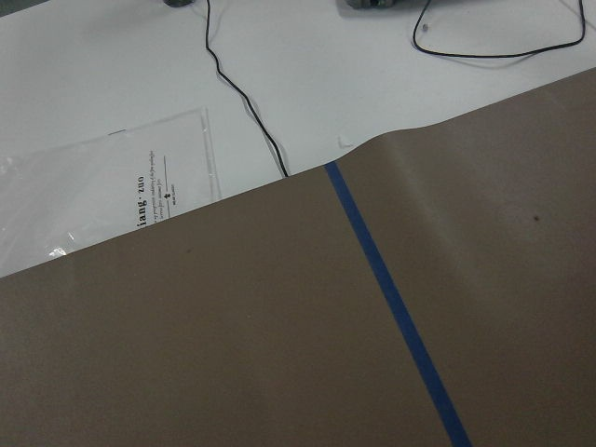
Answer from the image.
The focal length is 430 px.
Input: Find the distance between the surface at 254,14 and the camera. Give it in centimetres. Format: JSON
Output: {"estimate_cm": 68.4}
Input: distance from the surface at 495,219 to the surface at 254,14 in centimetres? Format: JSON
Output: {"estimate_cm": 53.5}
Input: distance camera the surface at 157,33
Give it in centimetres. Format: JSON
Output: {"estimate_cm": 69.9}
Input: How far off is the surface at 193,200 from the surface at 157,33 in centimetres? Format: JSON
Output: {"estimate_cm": 35.8}
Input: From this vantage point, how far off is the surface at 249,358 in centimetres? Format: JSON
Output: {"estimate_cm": 29.8}
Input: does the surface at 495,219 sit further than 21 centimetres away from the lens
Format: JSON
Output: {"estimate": true}
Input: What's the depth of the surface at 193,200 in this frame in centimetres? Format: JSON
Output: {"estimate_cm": 50.6}
